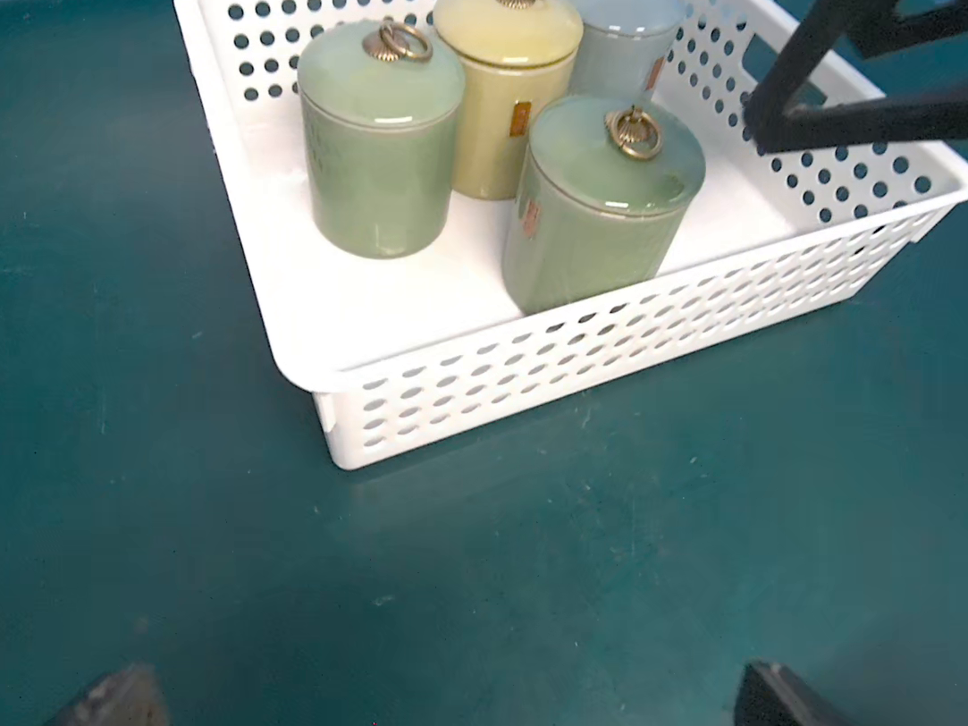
To back away from the white perforated basket at pixel (745, 277), should the gripper move toward the left or right side of the image?

left

With the camera turning rightward, would whatever is at the centre of the current view leave the shot later or earlier than the white perforated basket at pixel (745, 277)?

earlier

